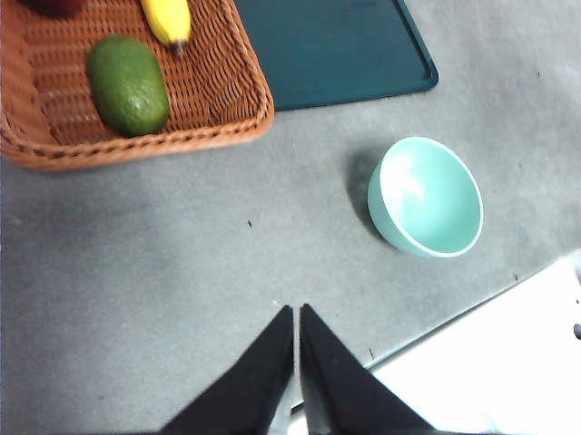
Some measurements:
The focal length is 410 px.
What's the distance from my viewpoint to the dark tray near (331, 50) (mm)? No need to be exact. -> Approximately 472mm
Locate the wicker basket and estimate the distance from the camera (mm). -> (238, 117), 344mm
Find the table. Give the pixel, then the depth in mm. -> (182, 236), 335mm
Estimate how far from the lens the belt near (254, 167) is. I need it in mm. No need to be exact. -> Not in this picture
